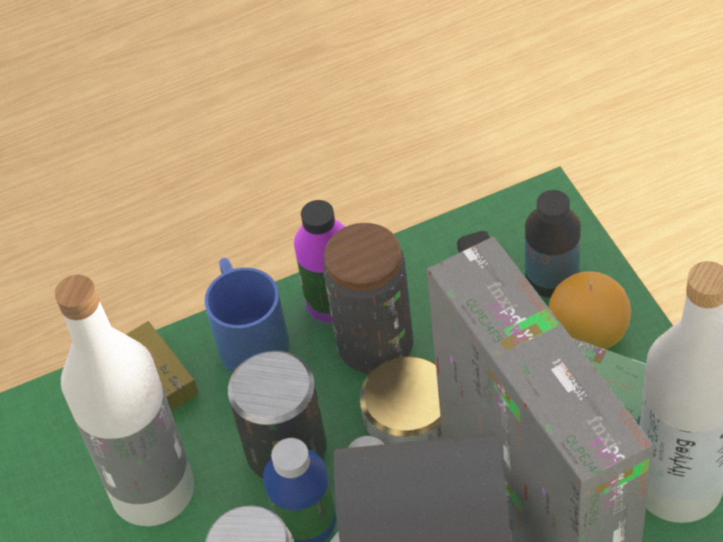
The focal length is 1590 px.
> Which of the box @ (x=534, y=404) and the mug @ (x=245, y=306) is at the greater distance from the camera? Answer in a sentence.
The farther one is the mug.
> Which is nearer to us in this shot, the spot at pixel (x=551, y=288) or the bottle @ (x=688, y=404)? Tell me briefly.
Looks like the bottle @ (x=688, y=404).
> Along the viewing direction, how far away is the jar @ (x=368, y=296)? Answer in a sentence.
The camera is 137 centimeters from the jar @ (x=368, y=296).
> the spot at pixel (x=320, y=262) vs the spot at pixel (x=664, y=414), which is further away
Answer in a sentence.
The spot at pixel (x=320, y=262) is more distant.
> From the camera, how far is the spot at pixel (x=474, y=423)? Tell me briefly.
Maybe 126 centimeters.
